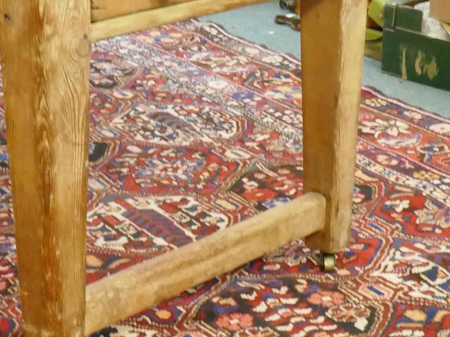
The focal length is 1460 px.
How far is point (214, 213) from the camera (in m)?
3.23
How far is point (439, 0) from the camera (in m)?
3.79
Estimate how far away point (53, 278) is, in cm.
268.3
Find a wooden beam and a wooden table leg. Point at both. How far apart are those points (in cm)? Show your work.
Wooden beam: at (200, 261), depth ~ 289.9 cm
Wooden table leg: at (46, 140), depth ~ 262.4 cm
Gap across the image ~ 37.1 cm
Depth gap = 289.9 - 262.4 = 27.5 cm
Distance = sqrt(gap across the image**2 + depth gap**2) = sqrt(37.1**2 + 27.5**2) = 46.2 cm
